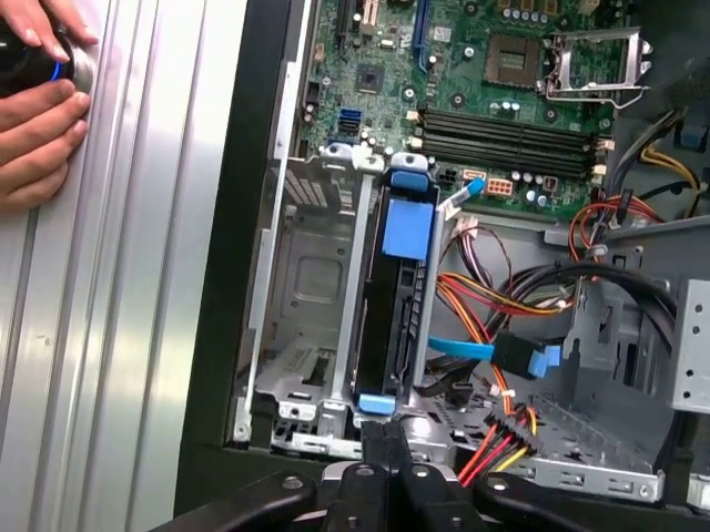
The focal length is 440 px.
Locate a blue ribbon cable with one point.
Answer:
(488,353)

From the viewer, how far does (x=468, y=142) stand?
342mm

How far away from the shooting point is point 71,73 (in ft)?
1.142

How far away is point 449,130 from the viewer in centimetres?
33.9

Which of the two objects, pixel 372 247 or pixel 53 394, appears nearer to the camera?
pixel 372 247

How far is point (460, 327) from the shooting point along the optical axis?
35.7cm

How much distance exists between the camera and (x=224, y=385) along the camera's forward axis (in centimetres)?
18.8

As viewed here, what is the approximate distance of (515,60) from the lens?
345 millimetres

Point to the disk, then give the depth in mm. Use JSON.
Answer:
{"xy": [399, 298], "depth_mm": 208}

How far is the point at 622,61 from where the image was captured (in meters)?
0.334

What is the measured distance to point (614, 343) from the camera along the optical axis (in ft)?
0.987

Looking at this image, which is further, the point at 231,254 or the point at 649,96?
the point at 649,96

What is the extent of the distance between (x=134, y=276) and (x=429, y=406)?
0.258 meters

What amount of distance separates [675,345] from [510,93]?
228 millimetres

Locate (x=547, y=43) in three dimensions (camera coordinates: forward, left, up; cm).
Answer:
(34.4, -15.2, 18.1)

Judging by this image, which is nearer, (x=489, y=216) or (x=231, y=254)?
(x=231, y=254)

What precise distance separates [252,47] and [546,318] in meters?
0.291

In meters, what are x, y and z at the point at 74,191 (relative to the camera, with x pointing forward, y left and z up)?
(0.362, 0.234, 0.067)

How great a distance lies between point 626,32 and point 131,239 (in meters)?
0.419
